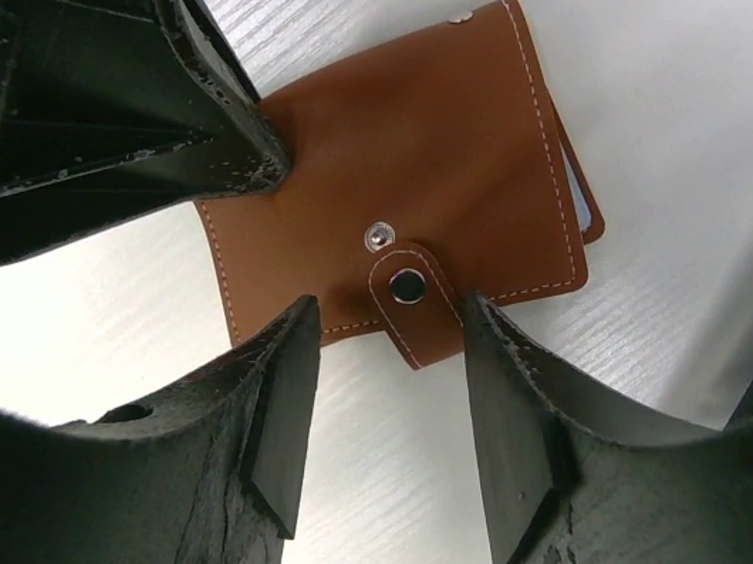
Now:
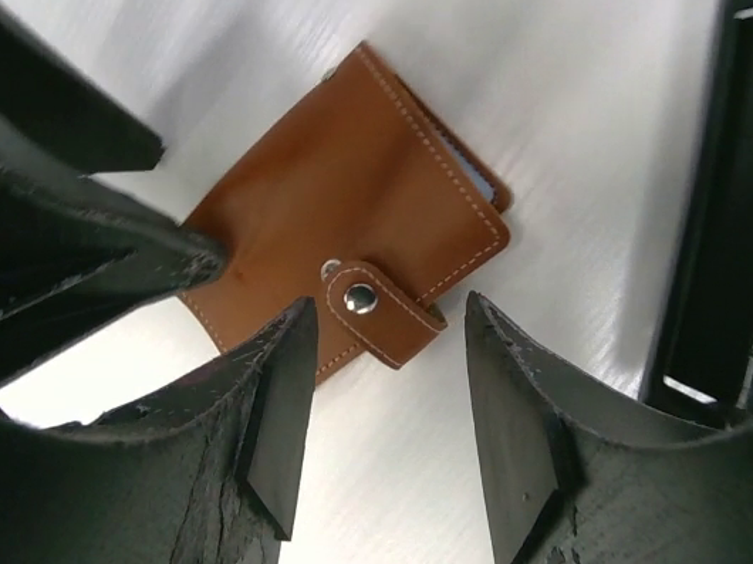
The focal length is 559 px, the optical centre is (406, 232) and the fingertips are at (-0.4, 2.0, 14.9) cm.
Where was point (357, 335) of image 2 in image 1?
[390, 326]
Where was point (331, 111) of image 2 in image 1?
[451, 59]
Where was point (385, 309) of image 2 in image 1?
[430, 305]
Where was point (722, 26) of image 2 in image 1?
out of view
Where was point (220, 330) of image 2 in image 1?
[229, 265]
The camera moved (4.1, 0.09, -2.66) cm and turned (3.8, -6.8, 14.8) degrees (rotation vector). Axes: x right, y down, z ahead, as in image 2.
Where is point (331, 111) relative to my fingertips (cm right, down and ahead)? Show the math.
Match in image 1: (451, 59)
Lens distortion: small
With the camera's turn undone = (451, 59) rotated by (-3.8, 6.8, -14.8) degrees = (475, 83)
Disparity in x = 475 - 331 = 144 px
Pixels from centre = 475 - 406 = 69 px
Depth = (focal length * move right - pixels from centre * move ahead) / disparity = (559 * 4.1 - 69 * (-2.66)) / 144 = (2291.9 - (-183.54)) / 144 = 2475.44 / 144 = 17.2 cm
Right of the camera = (x - centre x) * depth / focal length = (331 - 406) * 17.2 / 559 = -2.3 cm
Down from the camera = (y - centre y) * depth / focal length = (111 - 232) * 17.2 / 559 = -3.7 cm
From the fingertips = (right, down, depth) - fingertips = (-2.3, -3.7, 17.2) - (-0.4, 2.0, 14.9) = (-1.9, -5.7, 2.3) cm
Would closing now pinch that exact spot? no
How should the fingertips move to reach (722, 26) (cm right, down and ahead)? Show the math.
Match in image 1: out of view, so can't triangulate
Depth: about 13.3 cm
Right of the camera = (x - centre x) * depth / focal length = (722 - 406) * 13.3 / 559 = 7.5 cm
Down from the camera = (y - centre y) * depth / focal length = (26 - 232) * 13.3 / 559 = -4.9 cm
From the fingertips = (right, down, depth) - fingertips = (7.5, -4.9, 13.3) - (-0.4, 2.0, 14.9) = (7.9, -6.9, -1.6) cm
Would closing now pinch that exact spot? no
